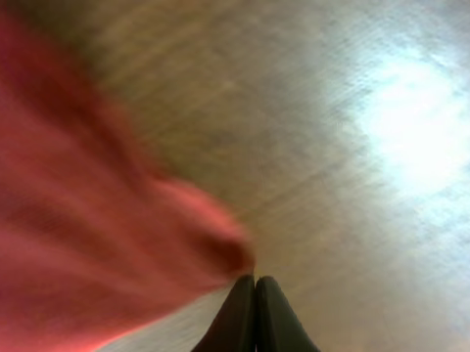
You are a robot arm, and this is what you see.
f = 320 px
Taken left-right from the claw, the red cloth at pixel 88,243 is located 4.2 centimeters left.
